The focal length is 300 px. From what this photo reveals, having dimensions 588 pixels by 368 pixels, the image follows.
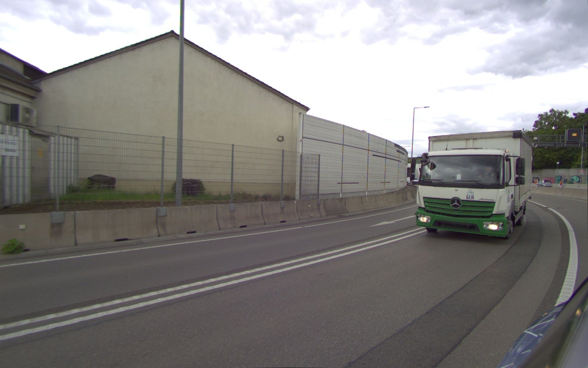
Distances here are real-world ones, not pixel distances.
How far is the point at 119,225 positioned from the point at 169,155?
8.58m

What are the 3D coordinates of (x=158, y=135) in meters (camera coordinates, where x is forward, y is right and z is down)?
(16.39, -7.08, -2.32)

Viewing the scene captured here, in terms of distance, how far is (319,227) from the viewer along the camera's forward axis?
436 inches

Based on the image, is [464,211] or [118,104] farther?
[118,104]

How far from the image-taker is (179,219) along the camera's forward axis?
31.2ft

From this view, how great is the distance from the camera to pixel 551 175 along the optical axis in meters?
70.8

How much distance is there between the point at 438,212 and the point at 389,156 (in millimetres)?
17348

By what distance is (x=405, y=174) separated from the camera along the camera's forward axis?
3281 centimetres

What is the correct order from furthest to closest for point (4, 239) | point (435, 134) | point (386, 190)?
point (386, 190), point (435, 134), point (4, 239)

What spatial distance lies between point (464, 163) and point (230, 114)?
470 inches

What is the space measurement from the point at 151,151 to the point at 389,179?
18.4 m

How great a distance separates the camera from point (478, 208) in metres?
8.04

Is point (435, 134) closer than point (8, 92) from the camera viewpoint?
Yes

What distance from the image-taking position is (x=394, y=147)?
89.1 feet

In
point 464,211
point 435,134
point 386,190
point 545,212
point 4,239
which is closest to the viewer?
point 4,239

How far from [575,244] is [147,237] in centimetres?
1117

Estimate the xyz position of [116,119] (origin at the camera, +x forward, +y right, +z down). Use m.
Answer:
(16.01, -9.15, -3.10)

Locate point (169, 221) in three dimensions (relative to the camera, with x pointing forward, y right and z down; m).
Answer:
(9.30, -3.69, 1.21)

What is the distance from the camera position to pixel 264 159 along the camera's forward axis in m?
17.4

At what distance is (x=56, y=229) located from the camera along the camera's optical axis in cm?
748

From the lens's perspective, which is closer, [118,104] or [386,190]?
[118,104]

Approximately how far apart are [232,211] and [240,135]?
7205mm

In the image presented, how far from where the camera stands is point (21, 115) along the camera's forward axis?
546 inches
